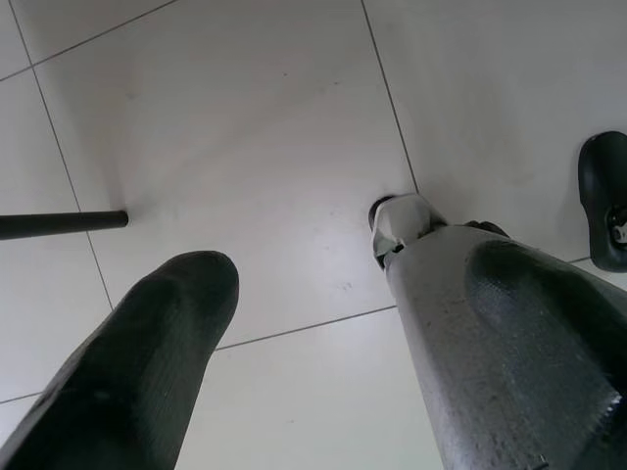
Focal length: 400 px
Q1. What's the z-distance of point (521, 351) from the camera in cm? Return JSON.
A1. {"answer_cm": 8.1}

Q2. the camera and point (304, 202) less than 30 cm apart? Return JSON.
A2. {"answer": false}

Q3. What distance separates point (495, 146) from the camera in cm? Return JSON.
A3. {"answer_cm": 54.9}

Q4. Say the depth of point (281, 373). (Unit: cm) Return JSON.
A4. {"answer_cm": 66.9}

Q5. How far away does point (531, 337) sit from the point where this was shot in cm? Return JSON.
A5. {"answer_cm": 7.6}

